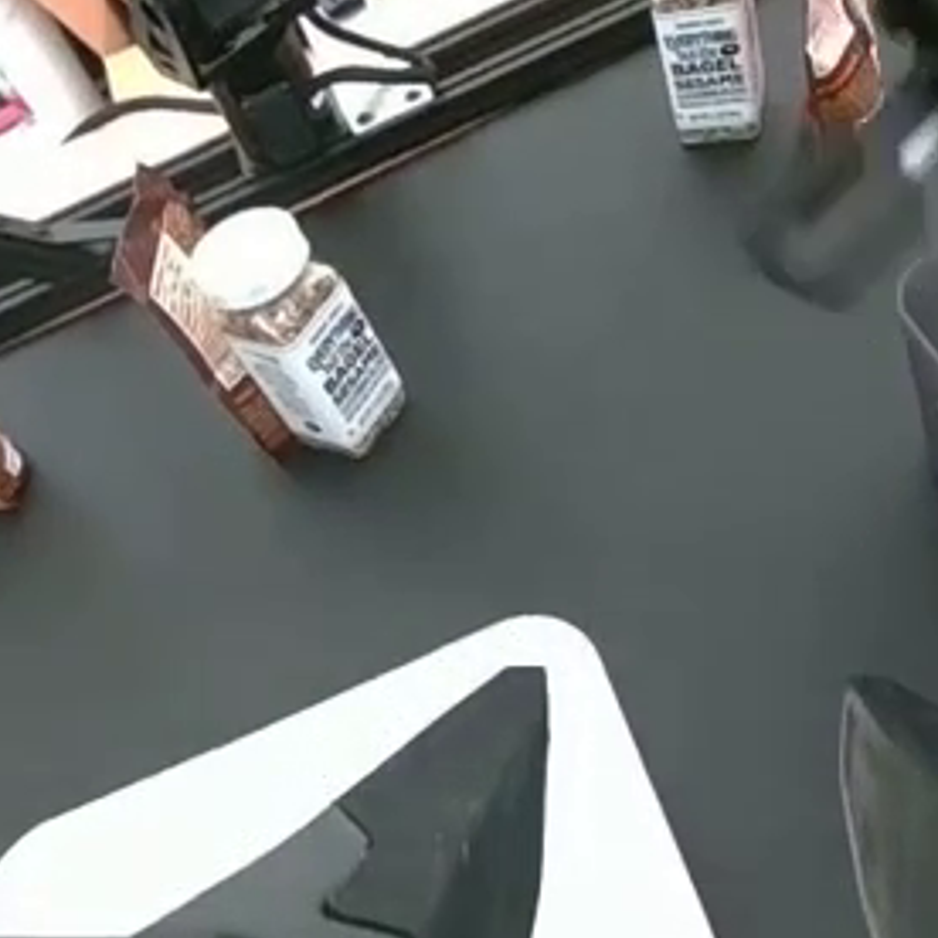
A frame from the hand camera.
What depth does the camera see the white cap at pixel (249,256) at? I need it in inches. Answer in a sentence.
The z-distance from the camera to the white cap at pixel (249,256) is 16.7 inches.
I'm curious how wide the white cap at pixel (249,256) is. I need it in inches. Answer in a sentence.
The real-world width of the white cap at pixel (249,256) is close to 1.7 inches.
